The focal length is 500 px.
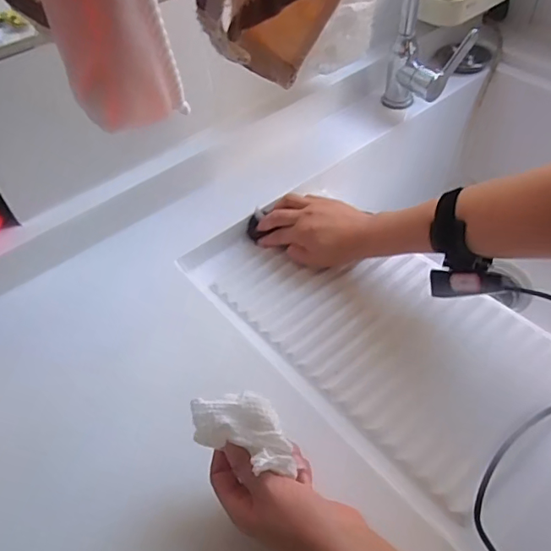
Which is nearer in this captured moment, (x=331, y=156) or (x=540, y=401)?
(x=540, y=401)

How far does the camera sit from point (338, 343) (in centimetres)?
51.9

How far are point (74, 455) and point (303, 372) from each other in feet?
0.953

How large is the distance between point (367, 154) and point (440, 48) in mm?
264

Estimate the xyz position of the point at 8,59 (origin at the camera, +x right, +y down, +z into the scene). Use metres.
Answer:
(-0.242, -0.195, 0.454)

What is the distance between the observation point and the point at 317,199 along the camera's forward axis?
583 millimetres

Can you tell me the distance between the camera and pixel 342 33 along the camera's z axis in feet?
2.041

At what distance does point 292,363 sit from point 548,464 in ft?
0.777

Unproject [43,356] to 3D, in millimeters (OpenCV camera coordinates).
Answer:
(-280, 97, 606)

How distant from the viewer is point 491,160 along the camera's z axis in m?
0.793

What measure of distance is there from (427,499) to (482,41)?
2.307 ft

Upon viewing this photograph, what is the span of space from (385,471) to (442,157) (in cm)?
53.0

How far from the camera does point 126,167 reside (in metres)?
0.597

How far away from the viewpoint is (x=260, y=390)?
71.3 centimetres

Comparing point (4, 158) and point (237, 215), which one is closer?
point (4, 158)

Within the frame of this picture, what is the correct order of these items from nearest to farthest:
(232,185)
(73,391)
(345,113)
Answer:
1. (73,391)
2. (345,113)
3. (232,185)

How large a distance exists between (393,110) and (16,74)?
50.8cm

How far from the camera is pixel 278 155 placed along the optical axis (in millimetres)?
783

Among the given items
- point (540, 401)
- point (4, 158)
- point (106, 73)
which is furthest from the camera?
point (4, 158)

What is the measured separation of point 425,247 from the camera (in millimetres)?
504

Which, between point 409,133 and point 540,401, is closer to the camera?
point 540,401

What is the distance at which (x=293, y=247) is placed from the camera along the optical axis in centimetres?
57.9

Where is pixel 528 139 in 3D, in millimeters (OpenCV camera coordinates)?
(388, -208, 769)
